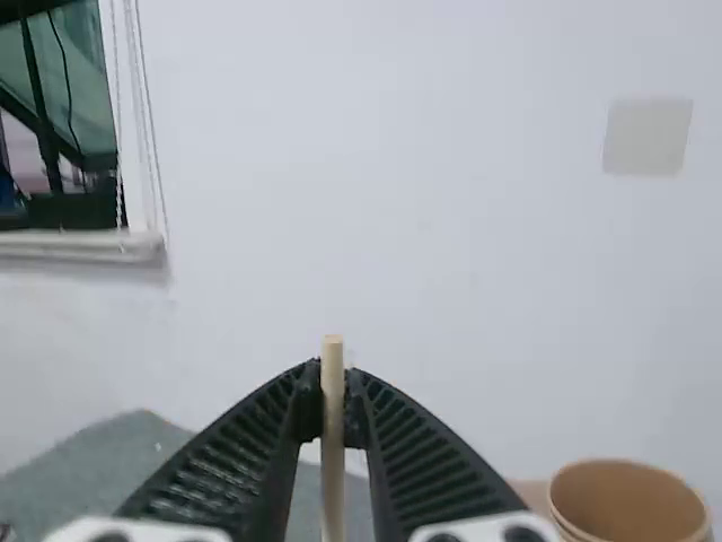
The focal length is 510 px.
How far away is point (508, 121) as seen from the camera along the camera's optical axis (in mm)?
476

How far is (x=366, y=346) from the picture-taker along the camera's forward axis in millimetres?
599

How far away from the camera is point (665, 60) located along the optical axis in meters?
0.410

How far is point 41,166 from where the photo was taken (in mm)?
901

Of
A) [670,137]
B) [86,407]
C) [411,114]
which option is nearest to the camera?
[670,137]

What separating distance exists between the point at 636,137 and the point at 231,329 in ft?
1.725

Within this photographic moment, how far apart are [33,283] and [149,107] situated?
1.321 feet

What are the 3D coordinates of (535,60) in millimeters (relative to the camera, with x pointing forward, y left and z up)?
(454, -145, 187)

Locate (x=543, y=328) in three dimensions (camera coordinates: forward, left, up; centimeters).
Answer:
(50.3, -16.9, -5.6)

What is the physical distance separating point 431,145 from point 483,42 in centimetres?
10.3

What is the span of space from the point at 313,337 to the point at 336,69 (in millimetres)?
312

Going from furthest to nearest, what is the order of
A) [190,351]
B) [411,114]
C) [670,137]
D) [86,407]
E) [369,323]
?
1. [86,407]
2. [190,351]
3. [369,323]
4. [411,114]
5. [670,137]

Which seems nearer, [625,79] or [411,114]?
[625,79]

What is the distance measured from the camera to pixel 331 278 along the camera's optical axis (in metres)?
0.605

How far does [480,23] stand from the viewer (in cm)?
46.8

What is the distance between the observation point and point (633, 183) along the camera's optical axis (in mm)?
442

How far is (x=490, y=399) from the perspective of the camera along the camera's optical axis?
541 mm

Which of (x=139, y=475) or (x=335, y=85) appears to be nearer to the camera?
(x=335, y=85)

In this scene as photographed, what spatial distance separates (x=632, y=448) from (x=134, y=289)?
0.673m

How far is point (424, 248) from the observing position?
0.542m

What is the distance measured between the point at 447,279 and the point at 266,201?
245 mm

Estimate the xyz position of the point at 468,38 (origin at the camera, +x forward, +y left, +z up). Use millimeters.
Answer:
(476, -90, 216)
